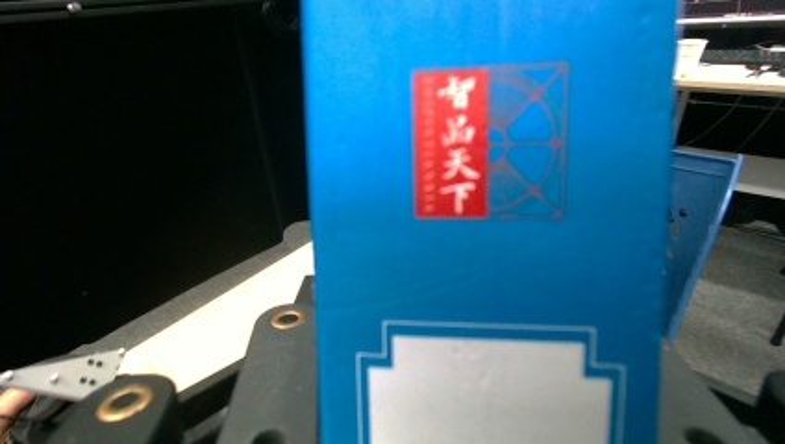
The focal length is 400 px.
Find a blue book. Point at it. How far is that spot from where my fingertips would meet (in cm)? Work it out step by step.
Where the fingertips would meet: at (423, 245), depth ≈ 11.2 cm
Blue book: at (489, 106), depth ≈ 4.9 cm
Forward = object depth − fingertip depth = 4.9 − 11.2 = -6.3 cm
Right of the fingertips ≈ 0.3 cm
Down from the fingertips ≈ -2.1 cm
Distance = √(forward² + right² + down²) = √((-6.3)² + 0.3² + (-2.1)²) = 6.6 cm
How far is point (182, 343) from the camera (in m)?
0.537
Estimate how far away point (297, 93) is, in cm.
153.9
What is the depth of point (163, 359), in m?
0.514
